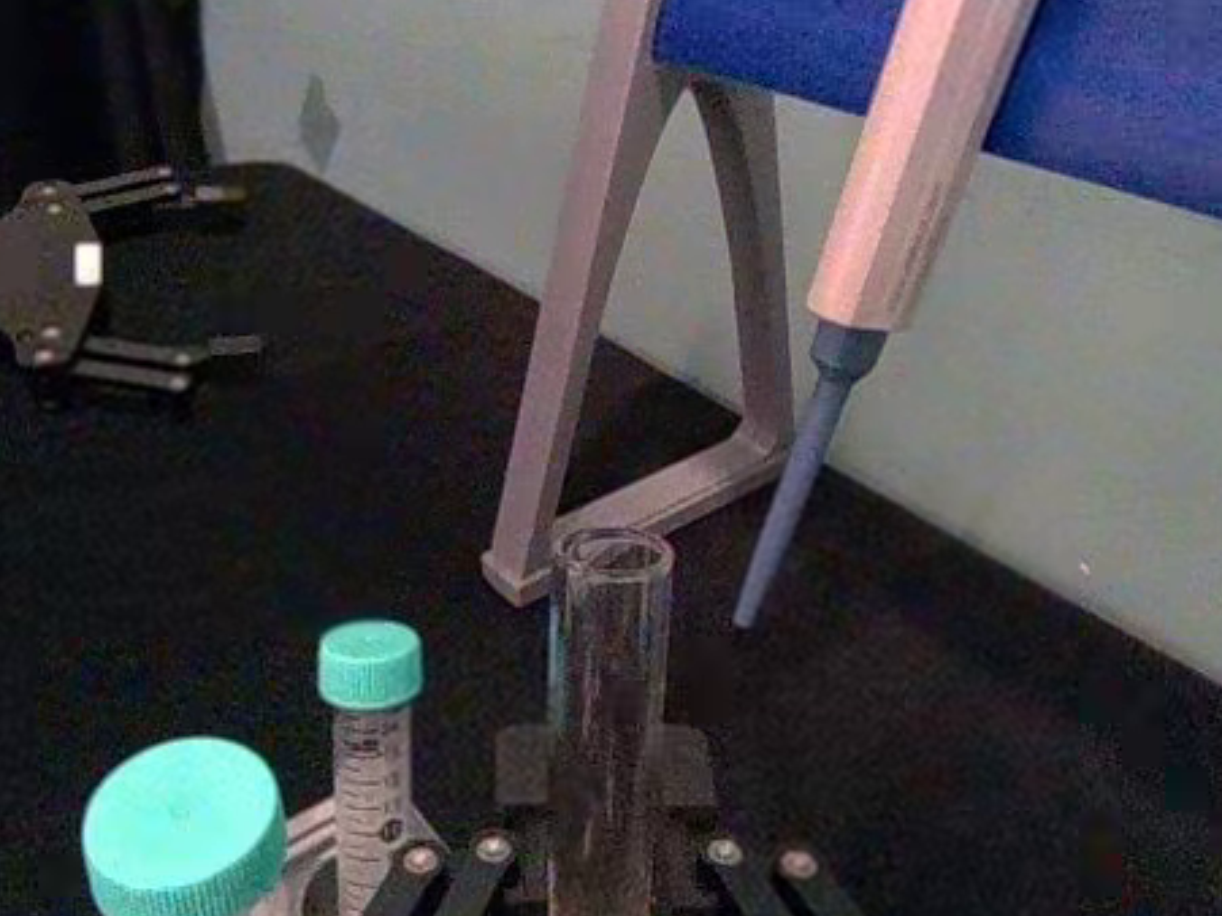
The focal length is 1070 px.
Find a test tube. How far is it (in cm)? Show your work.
Position in the image: (592, 719)
Edges: (553, 748), (655, 753)
Size in pixels = sqrt((655 - 553)^2 + (753 - 748)^2) = 102 px
Actual size: about 1.4 cm
Depth = focal length * actual size / size in pixels = 1070 * 1.4 / 102 = 14.7 cm
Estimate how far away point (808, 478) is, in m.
0.293
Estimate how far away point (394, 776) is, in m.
0.233
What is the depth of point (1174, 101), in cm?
22.4
